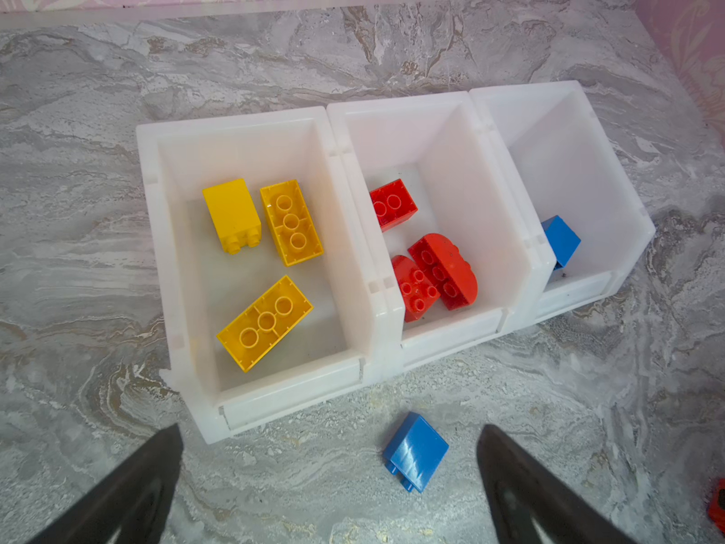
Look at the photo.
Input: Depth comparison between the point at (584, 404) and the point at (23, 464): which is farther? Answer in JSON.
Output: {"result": "point at (584, 404)"}
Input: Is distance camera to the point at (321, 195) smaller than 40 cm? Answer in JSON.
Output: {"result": true}
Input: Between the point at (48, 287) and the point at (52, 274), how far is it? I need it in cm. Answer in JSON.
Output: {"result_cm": 1.0}
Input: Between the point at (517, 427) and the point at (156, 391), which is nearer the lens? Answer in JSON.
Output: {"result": "point at (156, 391)"}
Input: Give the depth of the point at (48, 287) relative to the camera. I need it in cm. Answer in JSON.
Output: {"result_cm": 19.8}
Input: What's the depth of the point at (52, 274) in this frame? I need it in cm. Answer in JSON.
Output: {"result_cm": 20.1}
